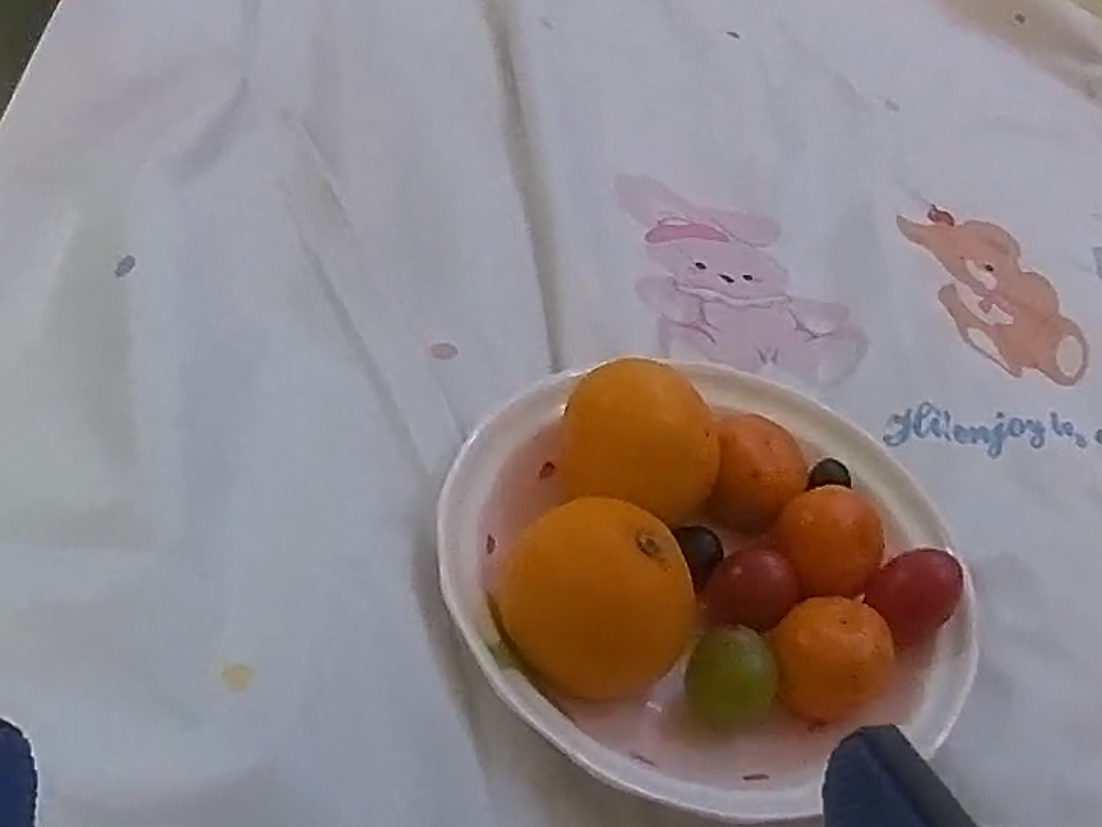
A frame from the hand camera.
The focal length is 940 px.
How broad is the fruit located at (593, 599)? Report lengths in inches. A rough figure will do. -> approx. 2 in
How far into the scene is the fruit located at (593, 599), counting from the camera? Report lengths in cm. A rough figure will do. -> approx. 26 cm
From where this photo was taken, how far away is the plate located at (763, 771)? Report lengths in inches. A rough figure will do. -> approx. 11 in
